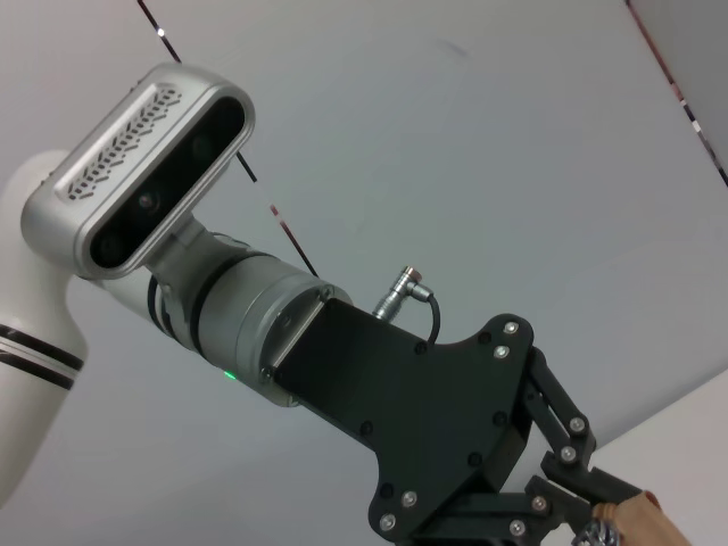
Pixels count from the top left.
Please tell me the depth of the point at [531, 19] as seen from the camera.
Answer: Around 682 mm
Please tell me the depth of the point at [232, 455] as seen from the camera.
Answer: Around 688 mm
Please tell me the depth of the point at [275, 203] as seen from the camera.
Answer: Around 672 mm
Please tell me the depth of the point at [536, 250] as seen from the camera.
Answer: Around 703 mm
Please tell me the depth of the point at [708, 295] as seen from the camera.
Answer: Around 725 mm
